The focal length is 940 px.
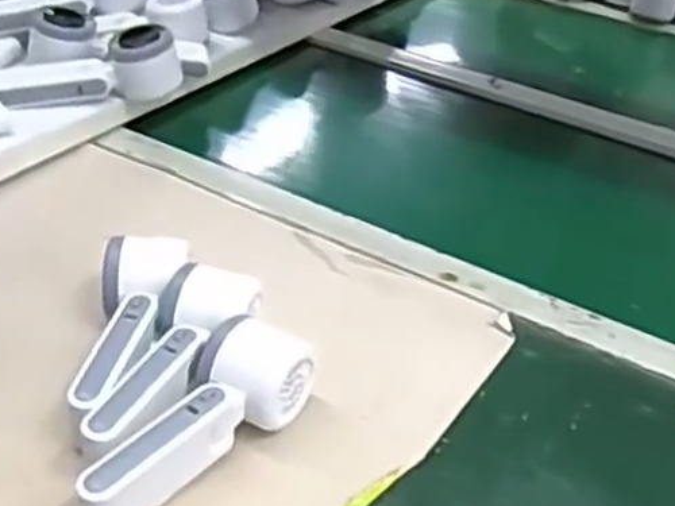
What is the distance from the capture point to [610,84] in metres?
1.325

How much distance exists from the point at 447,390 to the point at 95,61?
0.455 m

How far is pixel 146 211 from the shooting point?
2.383 ft

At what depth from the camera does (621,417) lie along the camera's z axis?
608 mm

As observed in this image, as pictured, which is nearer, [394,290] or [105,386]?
[105,386]

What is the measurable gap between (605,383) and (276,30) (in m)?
0.599

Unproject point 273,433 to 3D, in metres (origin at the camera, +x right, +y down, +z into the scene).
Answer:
(-0.039, 0.110, 0.574)

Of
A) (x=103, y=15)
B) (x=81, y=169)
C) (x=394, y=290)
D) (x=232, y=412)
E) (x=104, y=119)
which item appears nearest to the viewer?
(x=232, y=412)

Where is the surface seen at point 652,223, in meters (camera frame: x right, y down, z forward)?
(0.623, -0.059, 1.870)

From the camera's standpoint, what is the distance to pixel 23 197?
0.749 m

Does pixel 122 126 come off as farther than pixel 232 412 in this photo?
Yes

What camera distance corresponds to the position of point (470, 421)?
0.599m

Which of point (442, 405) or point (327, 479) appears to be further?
point (442, 405)

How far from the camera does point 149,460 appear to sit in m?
0.502

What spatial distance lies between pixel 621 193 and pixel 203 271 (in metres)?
1.437

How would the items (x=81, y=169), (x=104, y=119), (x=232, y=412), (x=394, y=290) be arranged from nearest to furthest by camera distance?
(x=232, y=412)
(x=394, y=290)
(x=81, y=169)
(x=104, y=119)

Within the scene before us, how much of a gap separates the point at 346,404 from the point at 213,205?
0.232 meters

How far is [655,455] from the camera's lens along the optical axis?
58.5cm

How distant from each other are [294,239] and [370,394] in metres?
0.177

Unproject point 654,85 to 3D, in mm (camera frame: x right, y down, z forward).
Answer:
(431, -228, 1287)

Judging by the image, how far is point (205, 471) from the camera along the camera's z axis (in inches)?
21.16

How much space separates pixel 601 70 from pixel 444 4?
30.68 inches

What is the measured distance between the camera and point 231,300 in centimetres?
60.6
